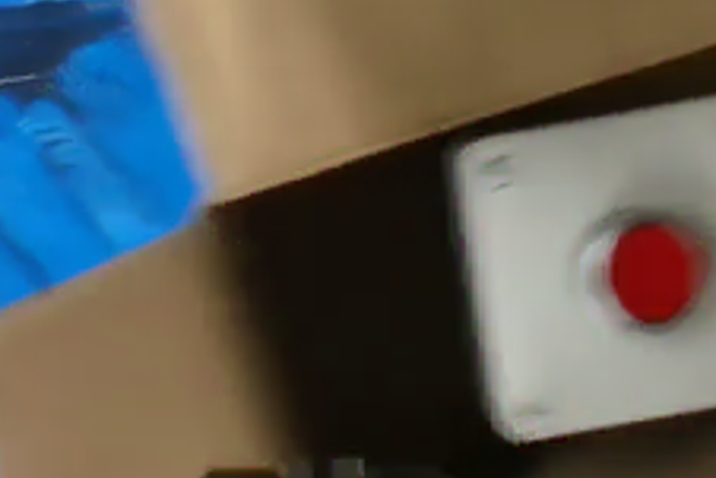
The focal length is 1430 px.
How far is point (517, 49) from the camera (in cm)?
28.1
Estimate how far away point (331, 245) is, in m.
0.422
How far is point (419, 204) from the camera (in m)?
0.422
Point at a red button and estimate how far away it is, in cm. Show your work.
Location: (660, 264)
Opposite edges: (658, 226), (658, 324)
Span in pixels = 324 - 226 = 98 px
True span ≈ 2.3 cm
Distance = focal length × true span / span in pixels = 1430 × 2.3 / 98 = 33.6 cm
